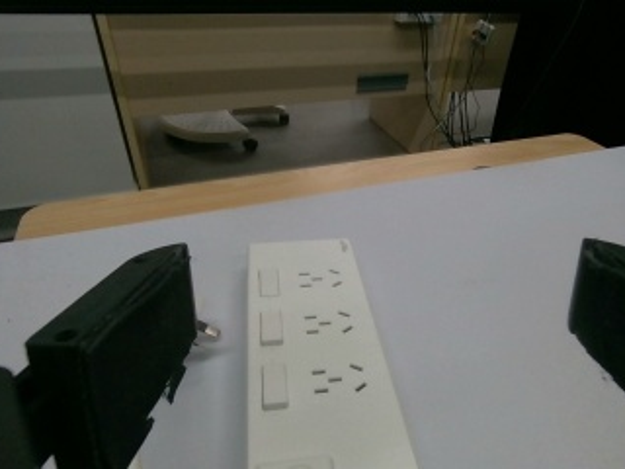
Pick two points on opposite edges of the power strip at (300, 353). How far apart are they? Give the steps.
True size ≈ 8.3 cm
Endpoints: (249, 353), (381, 353)
Size in the image = 381 - 249 = 132 px
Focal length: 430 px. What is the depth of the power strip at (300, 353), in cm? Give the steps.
Depth = focal length × true size / size in the image = 430 × 8.3 / 132 = 27.0 cm
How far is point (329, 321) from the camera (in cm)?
28.8
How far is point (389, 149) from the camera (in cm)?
202.1
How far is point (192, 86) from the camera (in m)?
1.34
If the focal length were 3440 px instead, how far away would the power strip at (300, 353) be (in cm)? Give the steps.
Depth = focal length × true size / size in the image = 3440 × 8.3 / 132 = 216.3 cm
